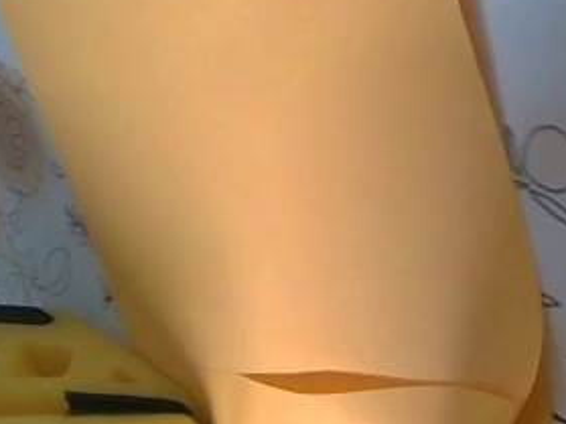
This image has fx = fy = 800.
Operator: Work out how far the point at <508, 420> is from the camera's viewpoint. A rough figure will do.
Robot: Roughly 4 in from the viewpoint.
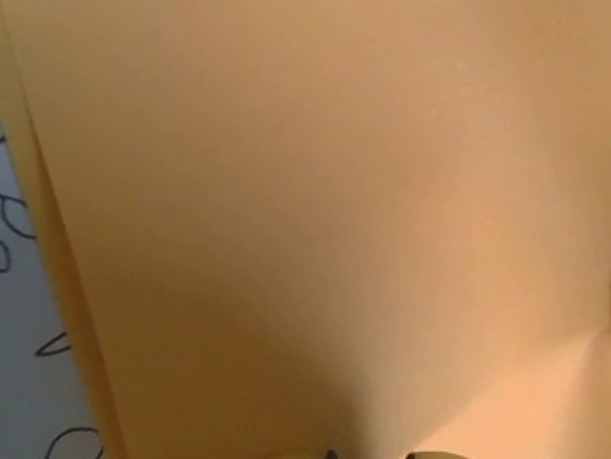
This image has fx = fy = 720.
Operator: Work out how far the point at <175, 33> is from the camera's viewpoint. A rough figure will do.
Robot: Roughly 3 in from the viewpoint.
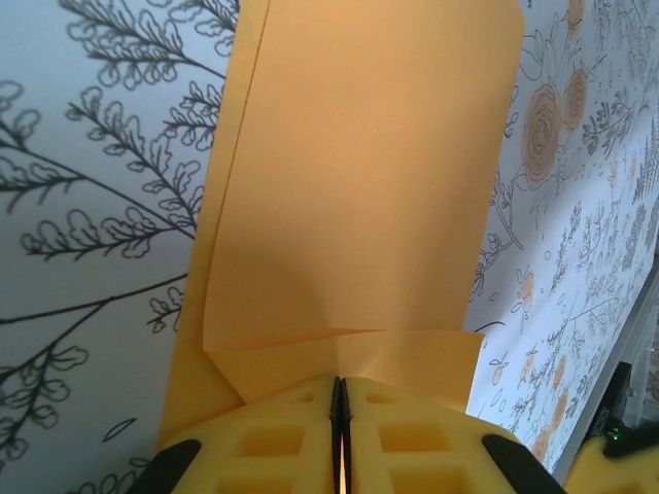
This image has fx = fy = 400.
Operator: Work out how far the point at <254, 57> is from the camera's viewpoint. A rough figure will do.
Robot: Roughly 3 in from the viewpoint.
